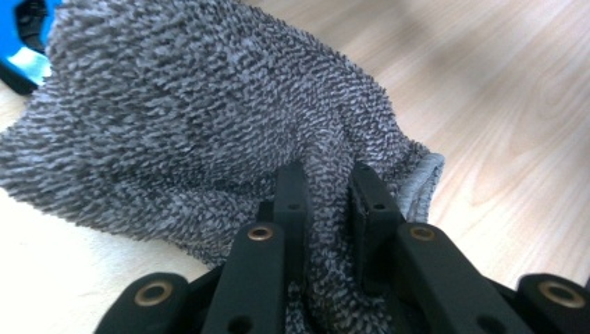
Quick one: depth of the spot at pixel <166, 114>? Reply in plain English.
The depth is 7.9 centimetres.
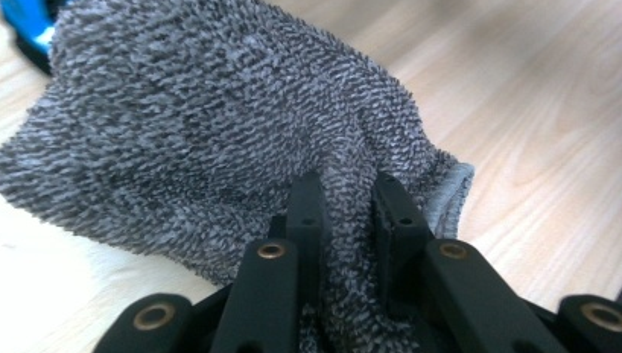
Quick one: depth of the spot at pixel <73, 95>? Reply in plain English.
The depth is 7.4 centimetres.
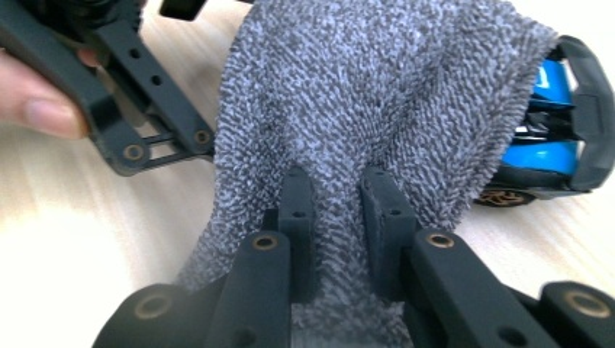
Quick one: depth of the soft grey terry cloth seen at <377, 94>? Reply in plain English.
The depth is 9.5 centimetres.
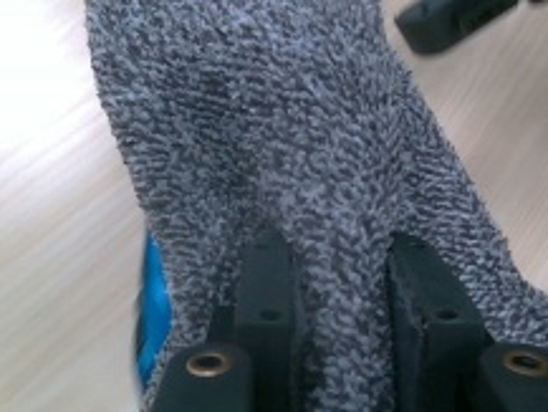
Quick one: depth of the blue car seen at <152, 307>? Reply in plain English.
The depth is 18.9 centimetres.
